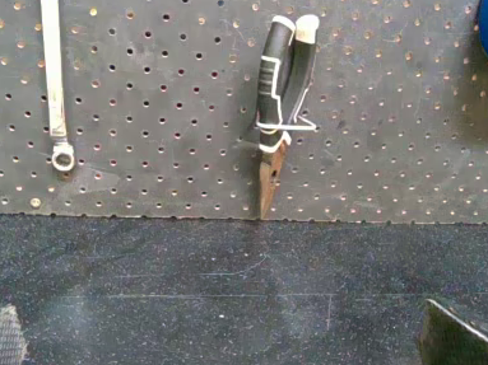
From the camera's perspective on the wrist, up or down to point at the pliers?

Up.

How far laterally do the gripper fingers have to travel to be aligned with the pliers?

Right 4 cm.

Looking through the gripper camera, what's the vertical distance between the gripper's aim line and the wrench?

Up 3 cm.

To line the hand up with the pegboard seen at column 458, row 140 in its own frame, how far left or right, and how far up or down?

Right 20 cm / down 6 cm.

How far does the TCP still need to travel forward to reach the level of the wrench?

Approximately 23 cm.

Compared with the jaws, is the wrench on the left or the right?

Left.

